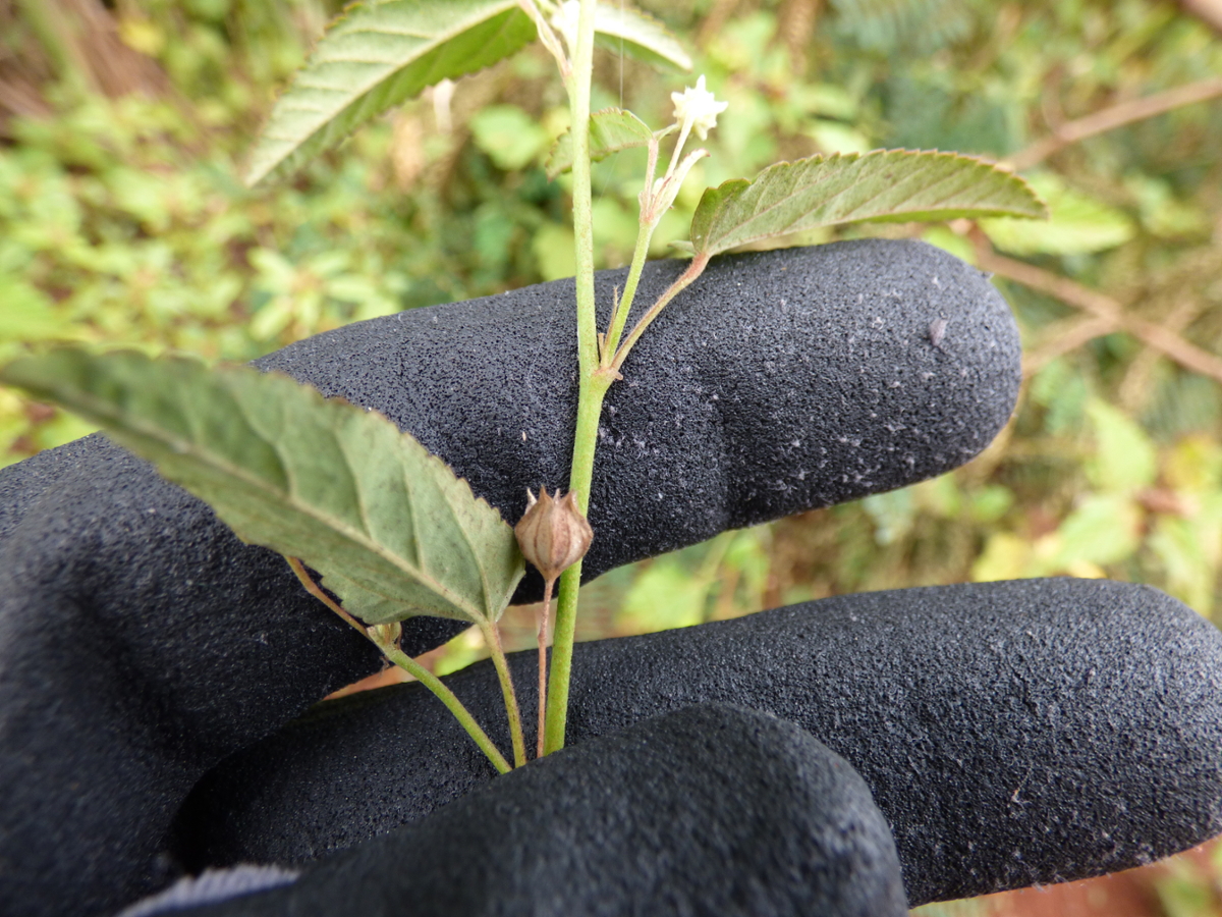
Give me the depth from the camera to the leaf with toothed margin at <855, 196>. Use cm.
7.7 centimetres.

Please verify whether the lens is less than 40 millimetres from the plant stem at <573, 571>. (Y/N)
N.

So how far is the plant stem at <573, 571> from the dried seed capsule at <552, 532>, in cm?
0.8 centimetres.

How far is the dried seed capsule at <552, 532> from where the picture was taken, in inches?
2.5 inches.

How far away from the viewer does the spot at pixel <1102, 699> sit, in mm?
74 millimetres.

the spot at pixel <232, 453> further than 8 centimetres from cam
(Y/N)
N.

